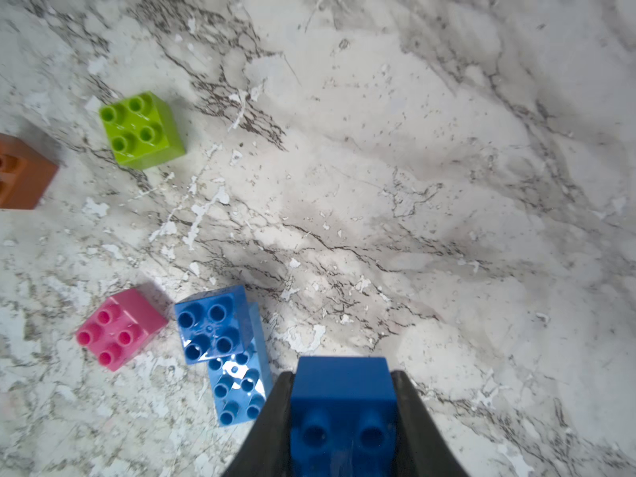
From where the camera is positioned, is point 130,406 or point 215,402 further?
point 130,406

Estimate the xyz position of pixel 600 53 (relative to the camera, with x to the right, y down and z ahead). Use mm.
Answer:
(195, -120, 171)

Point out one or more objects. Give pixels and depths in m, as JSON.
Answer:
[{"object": "dark blue studded plastic brick", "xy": [343, 413], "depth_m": 0.075}, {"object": "small glossy blue brick", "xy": [212, 324], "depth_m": 0.149}]

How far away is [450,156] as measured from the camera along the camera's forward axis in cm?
17.7

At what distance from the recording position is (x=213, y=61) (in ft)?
0.584

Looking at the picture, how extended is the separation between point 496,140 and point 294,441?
0.657 feet

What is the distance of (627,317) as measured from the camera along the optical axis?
18.0cm

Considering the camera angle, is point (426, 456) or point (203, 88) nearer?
point (426, 456)

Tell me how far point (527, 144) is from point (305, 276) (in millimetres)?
175

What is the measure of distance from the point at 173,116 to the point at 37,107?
85 millimetres

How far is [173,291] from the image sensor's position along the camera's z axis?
0.612 ft

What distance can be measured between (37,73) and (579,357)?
408 millimetres

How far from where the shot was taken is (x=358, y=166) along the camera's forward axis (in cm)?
17.9

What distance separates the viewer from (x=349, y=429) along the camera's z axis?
75 mm

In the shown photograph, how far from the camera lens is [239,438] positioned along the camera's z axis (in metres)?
0.191

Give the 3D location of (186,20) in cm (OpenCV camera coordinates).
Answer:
(-8.4, -13.1, 17.7)

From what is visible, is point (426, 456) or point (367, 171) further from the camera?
point (367, 171)

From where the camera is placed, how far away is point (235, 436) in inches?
7.51
